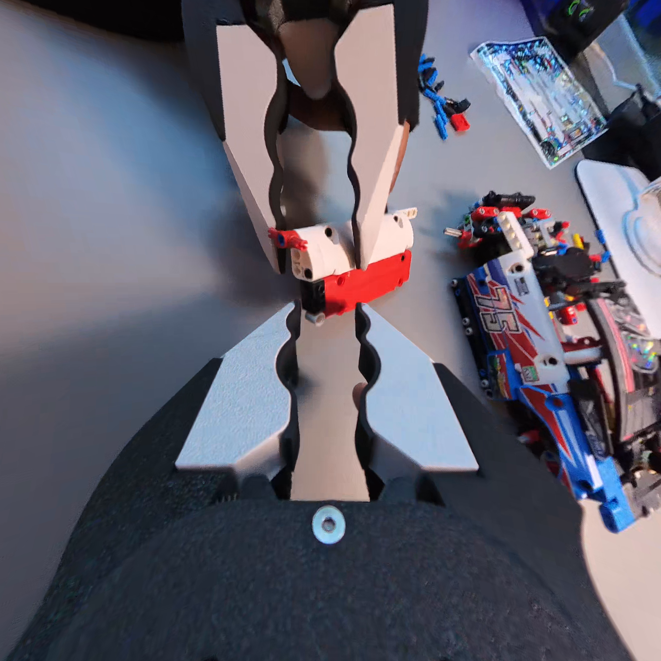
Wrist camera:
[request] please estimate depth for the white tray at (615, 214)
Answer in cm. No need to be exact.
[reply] 34 cm.
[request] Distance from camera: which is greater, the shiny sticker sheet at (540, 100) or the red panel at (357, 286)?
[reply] The farther one is the shiny sticker sheet.
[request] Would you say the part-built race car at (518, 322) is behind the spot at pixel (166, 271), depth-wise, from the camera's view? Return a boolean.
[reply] True
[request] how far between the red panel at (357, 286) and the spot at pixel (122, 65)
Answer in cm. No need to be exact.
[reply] I get 21 cm.
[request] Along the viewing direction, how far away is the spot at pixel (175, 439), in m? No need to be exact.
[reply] I'd say 0.07 m.
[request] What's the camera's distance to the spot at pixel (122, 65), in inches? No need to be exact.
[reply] 7 in, roughly.
